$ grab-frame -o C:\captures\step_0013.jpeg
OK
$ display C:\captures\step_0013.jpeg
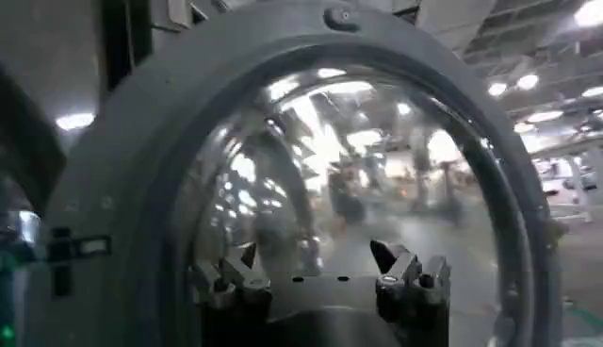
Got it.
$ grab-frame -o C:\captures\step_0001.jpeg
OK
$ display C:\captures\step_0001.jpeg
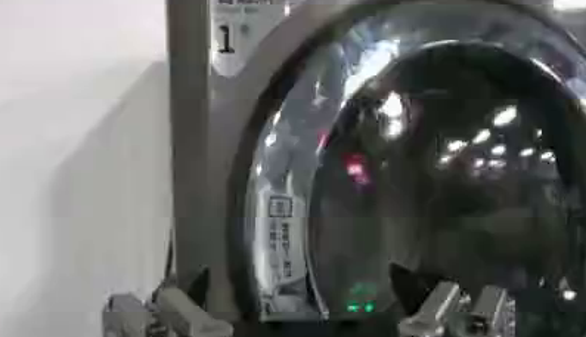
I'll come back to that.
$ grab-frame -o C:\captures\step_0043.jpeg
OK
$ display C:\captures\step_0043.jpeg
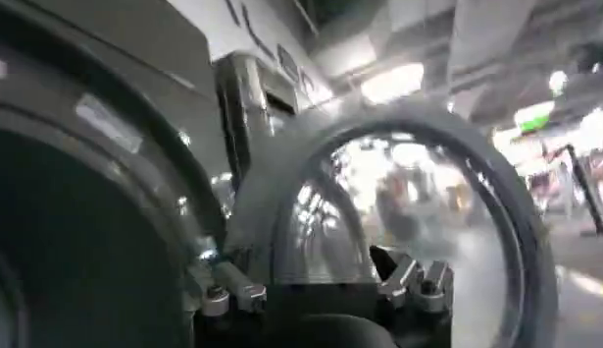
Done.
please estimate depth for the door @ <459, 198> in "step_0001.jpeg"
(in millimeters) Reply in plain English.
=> The estimated depth of the door @ <459, 198> in "step_0001.jpeg" from the camera is 648 mm.
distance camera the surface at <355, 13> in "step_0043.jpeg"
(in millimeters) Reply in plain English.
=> The range from the camera to the surface at <355, 13> in "step_0043.jpeg" is 5200 mm.
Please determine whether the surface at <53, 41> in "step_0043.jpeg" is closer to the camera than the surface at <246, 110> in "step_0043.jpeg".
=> yep
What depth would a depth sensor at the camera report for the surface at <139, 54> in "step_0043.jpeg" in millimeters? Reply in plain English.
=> Relative to the camera, the surface at <139, 54> in "step_0043.jpeg" sits at a depth of 409 mm.
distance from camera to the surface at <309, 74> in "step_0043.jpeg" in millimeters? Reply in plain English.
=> The range from the camera to the surface at <309, 74> in "step_0043.jpeg" is 5130 mm.
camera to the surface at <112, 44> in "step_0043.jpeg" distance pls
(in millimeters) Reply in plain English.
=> The surface at <112, 44> in "step_0043.jpeg" lies at roughly 371 mm from the camera.
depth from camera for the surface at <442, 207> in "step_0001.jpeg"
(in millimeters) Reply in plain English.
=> Relative to the camera, the surface at <442, 207> in "step_0001.jpeg" sits at a depth of 644 mm.
